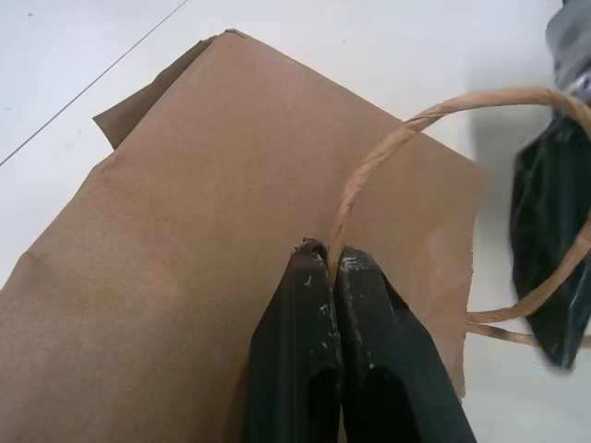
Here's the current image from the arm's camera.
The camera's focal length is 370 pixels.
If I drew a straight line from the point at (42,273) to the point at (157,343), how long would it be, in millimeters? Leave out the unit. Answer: 32
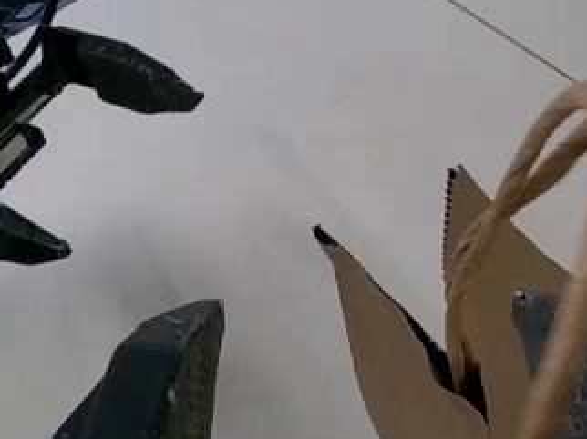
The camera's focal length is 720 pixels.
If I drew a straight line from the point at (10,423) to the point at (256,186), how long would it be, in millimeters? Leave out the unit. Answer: 190
